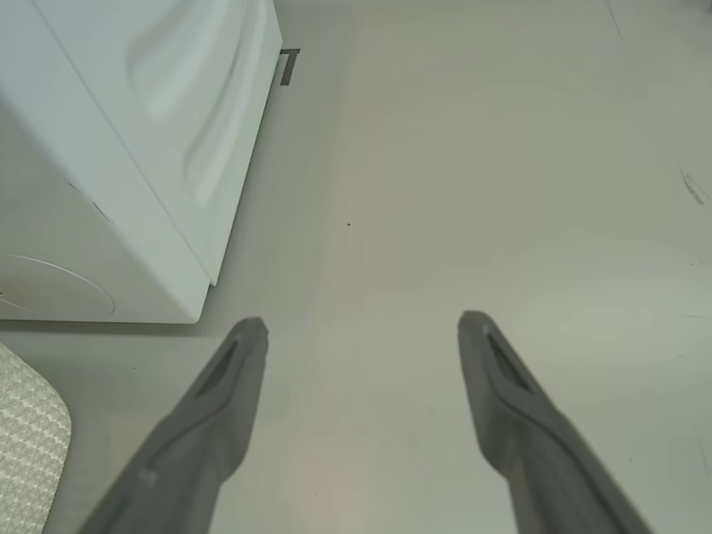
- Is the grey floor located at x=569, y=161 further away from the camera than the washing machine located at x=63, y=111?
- Yes.
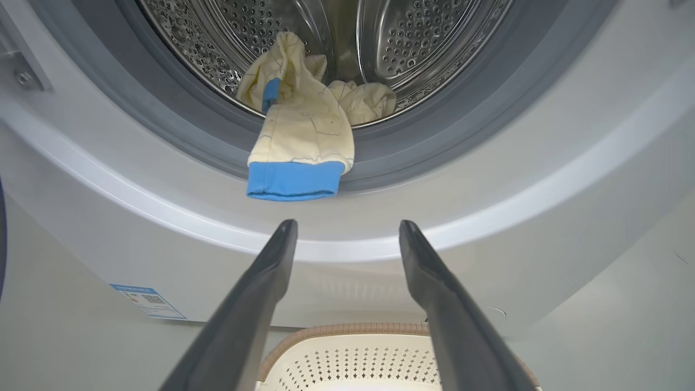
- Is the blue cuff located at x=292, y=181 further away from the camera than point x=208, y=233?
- No.
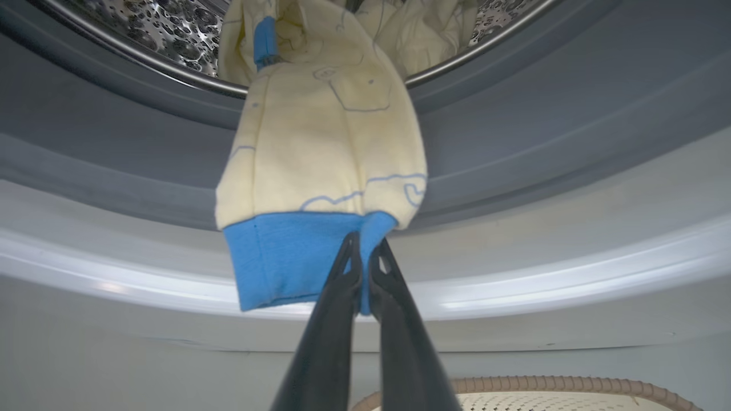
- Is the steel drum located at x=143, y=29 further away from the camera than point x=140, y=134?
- Yes.
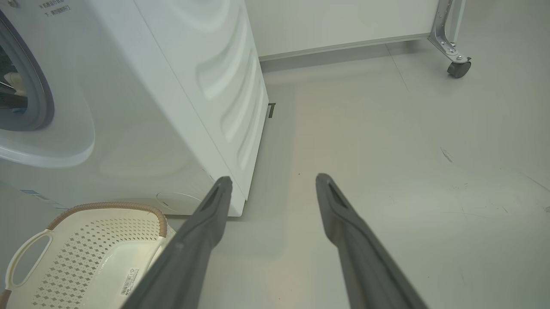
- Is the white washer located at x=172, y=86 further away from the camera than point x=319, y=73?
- No.
